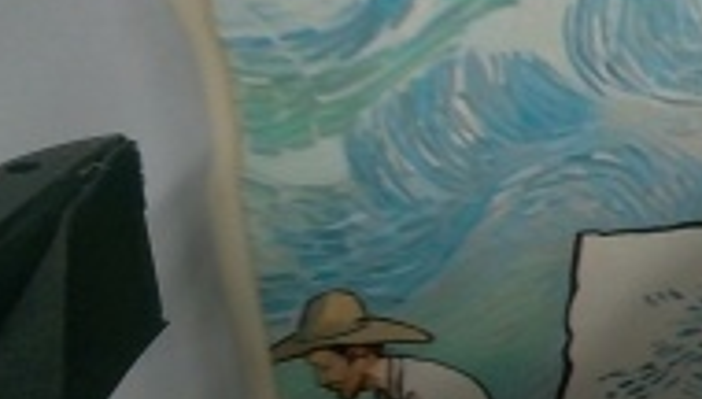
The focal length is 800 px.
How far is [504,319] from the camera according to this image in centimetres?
9.4

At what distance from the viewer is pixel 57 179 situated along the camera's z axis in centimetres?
7.7

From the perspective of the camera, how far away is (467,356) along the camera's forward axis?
0.313 feet

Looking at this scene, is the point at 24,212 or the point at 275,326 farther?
the point at 275,326

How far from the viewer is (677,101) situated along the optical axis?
8.7 cm

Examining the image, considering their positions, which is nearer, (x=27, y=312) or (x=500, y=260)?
(x=27, y=312)

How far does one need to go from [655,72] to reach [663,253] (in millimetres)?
21

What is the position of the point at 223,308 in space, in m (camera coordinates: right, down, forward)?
(-0.016, 0.015, 0.113)

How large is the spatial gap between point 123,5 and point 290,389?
0.167 feet

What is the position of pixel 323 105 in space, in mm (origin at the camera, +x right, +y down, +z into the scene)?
(-3, -10, 92)

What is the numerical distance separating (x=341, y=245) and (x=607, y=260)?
0.102 feet

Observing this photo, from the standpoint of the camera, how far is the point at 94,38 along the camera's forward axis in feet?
0.350

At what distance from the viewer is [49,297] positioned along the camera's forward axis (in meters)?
0.073

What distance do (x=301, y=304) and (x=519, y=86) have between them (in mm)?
36

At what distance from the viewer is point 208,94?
95 millimetres

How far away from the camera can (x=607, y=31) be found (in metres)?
0.087

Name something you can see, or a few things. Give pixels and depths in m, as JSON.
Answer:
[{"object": "phone case", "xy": [526, 230], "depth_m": 0.092}]
